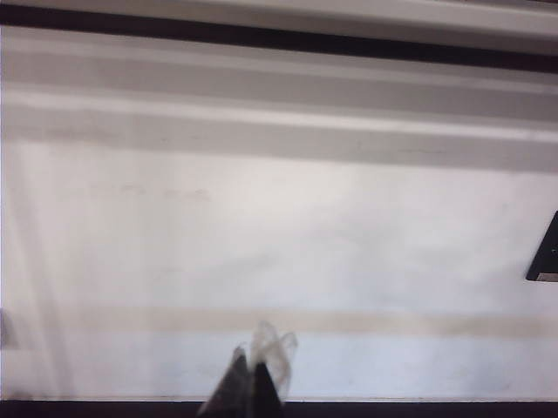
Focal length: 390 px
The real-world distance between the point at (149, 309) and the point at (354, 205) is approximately 24.3 centimetres.
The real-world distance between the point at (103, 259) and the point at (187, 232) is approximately 8.9 centimetres.
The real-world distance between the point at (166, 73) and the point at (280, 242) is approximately 18.3 centimetres.
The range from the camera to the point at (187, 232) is 38.0 centimetres.
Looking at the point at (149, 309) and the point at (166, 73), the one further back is the point at (149, 309).
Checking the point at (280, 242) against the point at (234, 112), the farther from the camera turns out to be the point at (280, 242).
